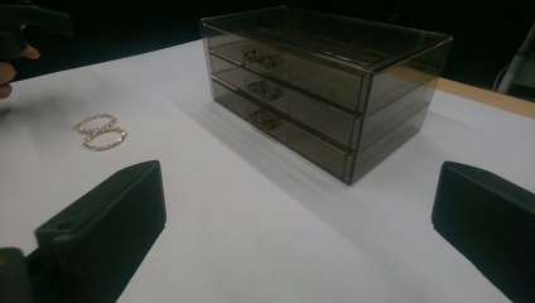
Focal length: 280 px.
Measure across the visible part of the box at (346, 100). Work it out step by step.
Real size ≈ 25.8 cm
Endpoints: (210, 76), (425, 114)
Size in the image = √((425 - 210)² + (114 - 76)²) = 218 px
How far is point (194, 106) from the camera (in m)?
0.374
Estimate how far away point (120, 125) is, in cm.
34.0
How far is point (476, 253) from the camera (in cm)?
7.5
